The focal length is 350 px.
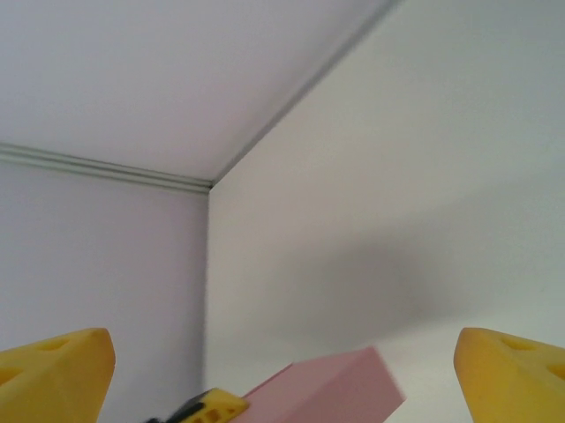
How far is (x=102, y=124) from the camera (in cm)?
68.0

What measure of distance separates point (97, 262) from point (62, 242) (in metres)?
0.085

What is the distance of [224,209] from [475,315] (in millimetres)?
625

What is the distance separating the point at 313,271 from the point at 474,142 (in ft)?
0.870

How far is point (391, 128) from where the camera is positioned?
387mm

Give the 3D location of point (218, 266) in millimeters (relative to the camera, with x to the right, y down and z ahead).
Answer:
(-154, 131, 811)

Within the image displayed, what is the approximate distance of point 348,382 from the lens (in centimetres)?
22.5

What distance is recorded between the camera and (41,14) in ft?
1.416

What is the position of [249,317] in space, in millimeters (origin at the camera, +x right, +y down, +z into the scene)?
(-64, 197, 636)

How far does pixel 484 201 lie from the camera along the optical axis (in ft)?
0.936

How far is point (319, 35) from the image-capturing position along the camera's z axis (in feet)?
1.653

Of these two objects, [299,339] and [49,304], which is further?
[49,304]

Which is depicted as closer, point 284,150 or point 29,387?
point 29,387

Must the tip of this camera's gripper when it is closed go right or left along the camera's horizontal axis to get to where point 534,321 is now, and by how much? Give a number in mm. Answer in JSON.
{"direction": "right", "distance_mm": 177}

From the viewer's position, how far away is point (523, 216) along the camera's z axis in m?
0.257

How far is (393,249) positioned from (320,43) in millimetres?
335

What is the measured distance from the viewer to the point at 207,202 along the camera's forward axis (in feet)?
3.174

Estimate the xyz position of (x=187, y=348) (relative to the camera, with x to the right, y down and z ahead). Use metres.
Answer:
(-0.235, 0.336, 0.836)

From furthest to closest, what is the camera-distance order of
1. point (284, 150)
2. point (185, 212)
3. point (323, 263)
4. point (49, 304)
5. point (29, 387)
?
point (185, 212)
point (49, 304)
point (284, 150)
point (323, 263)
point (29, 387)

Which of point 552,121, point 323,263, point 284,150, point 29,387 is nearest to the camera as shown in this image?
point 29,387

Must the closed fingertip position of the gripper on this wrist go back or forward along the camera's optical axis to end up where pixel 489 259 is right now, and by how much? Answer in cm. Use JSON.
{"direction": "forward", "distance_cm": 18.2}

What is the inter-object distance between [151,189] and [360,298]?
2.253ft

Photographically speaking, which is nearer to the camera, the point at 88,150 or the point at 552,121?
the point at 552,121

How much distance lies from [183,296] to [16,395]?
0.852m

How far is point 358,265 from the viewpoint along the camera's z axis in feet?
1.333

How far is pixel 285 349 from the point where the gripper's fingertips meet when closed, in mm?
458

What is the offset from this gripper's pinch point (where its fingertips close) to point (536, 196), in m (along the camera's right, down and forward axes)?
(0.185, -0.047, 0.158)
